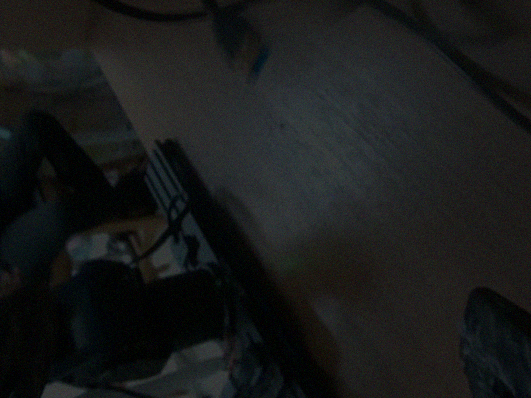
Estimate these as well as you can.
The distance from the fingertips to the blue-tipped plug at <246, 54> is 37.2 centimetres.
